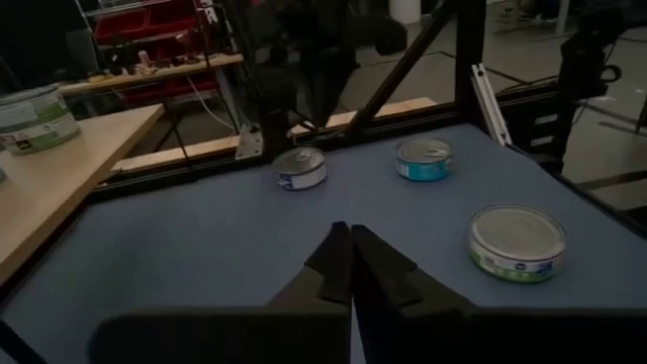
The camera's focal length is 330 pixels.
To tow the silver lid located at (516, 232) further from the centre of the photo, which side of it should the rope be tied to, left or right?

Right.

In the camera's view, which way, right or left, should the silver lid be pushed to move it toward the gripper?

Left.

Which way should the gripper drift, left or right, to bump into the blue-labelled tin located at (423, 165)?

Right.

